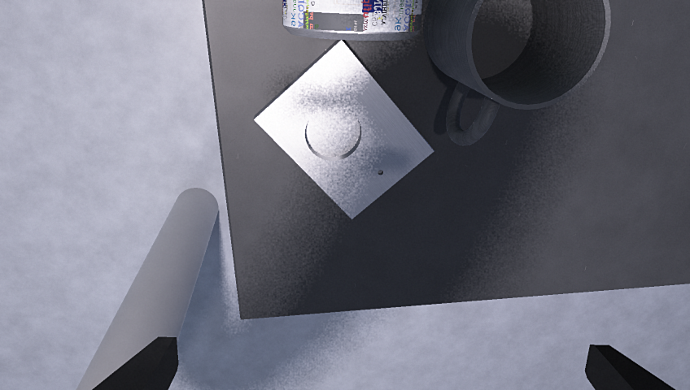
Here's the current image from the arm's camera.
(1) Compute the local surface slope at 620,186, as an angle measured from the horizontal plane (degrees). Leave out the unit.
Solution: 0
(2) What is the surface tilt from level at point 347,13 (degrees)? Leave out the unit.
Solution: 11
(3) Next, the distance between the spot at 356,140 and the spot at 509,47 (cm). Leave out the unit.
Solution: 13.1
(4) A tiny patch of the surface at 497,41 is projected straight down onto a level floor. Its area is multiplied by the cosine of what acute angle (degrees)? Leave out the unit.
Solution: 0
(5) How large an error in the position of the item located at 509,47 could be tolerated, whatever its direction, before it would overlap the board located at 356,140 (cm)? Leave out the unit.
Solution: 2.4
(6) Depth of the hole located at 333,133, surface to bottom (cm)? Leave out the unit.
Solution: 0.9
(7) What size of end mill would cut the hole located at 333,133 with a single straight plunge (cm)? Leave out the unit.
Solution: 4.2
